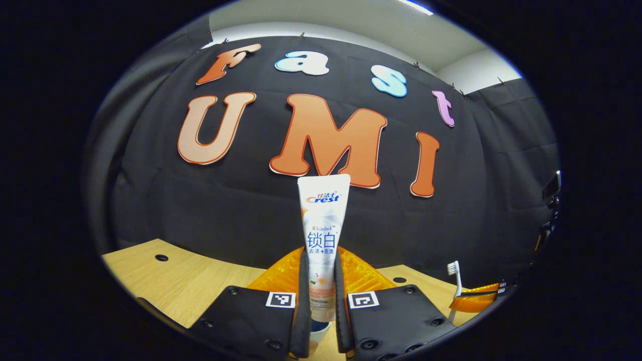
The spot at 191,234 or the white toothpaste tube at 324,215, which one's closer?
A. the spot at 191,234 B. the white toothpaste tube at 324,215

B. the white toothpaste tube at 324,215

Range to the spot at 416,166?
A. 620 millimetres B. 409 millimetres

A. 620 millimetres

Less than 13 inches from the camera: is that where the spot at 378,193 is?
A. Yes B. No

B. No

